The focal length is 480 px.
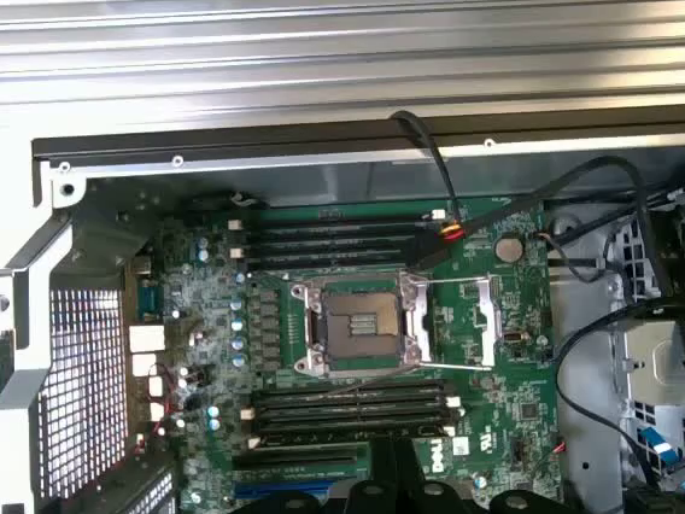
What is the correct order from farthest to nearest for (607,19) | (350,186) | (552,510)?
(607,19) > (350,186) > (552,510)

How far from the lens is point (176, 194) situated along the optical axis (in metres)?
0.307

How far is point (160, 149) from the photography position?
21.1 cm

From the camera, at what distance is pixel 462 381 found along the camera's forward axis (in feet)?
1.142

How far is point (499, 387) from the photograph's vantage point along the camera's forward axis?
0.347 m

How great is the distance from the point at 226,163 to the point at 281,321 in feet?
0.555

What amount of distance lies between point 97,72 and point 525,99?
348 mm

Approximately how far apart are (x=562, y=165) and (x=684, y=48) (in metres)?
0.255

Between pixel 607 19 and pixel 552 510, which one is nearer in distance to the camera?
pixel 552 510

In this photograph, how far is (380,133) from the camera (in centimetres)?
21.0

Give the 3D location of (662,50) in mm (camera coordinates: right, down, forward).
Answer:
(262, -169, 383)

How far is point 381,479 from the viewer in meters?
0.108

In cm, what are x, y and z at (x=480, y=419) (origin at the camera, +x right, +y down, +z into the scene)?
(10.3, 12.1, 34.6)

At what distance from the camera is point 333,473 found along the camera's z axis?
0.344 meters

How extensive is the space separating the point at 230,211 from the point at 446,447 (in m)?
0.236

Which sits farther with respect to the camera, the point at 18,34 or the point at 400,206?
the point at 18,34

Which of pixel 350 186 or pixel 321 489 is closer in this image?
pixel 350 186

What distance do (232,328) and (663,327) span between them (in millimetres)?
283

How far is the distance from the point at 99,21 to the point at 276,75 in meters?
0.153

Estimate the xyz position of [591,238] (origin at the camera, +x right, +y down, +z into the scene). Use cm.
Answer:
(19.8, -1.5, 37.0)

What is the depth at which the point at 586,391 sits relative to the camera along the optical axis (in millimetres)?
356

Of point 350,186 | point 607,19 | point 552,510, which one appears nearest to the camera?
point 552,510

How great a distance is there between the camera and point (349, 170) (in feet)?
0.793
